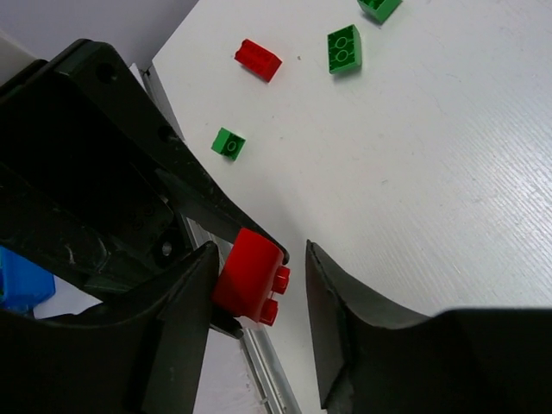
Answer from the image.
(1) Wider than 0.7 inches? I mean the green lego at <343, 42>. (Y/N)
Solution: Y
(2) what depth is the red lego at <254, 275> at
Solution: About 13.7 centimetres from the camera.
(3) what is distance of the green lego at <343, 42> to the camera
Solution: The green lego at <343, 42> sits about 37.2 centimetres away.
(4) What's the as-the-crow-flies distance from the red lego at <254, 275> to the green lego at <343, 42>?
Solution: Roughly 32.9 centimetres in a straight line.
